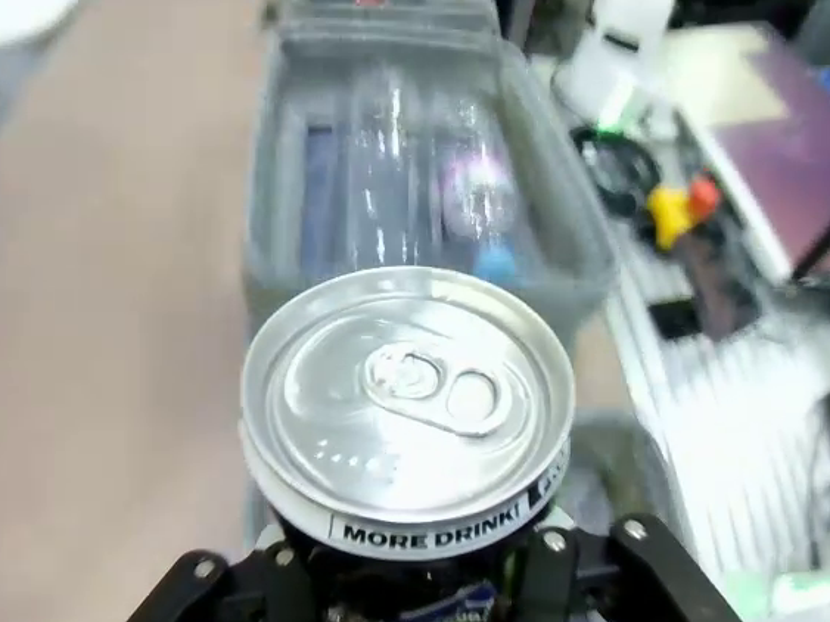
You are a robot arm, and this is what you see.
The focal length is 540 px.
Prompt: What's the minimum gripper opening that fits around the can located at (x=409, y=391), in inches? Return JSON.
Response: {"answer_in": 2.5}

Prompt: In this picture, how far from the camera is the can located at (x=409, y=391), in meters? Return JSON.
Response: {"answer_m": 0.100}

